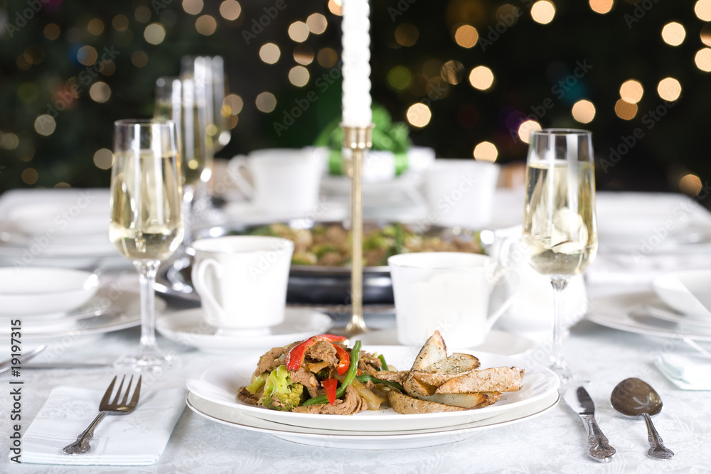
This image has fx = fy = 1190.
**Question:** Of the champagne flute seen at (x=559, y=216) and the stacked white plate seen at (x=368, y=425), which one is farther from the camera?
**Answer:** The champagne flute.

**Question:** Compute the real length of the stacked white plate seen at (x=368, y=425). Report lengths in millimetres.
**Answer:** 266 mm.

**Question:** To grasp the champagne flute seen at (x=559, y=216), what opening width is needed (millimetres)?
**Answer:** 60 mm.

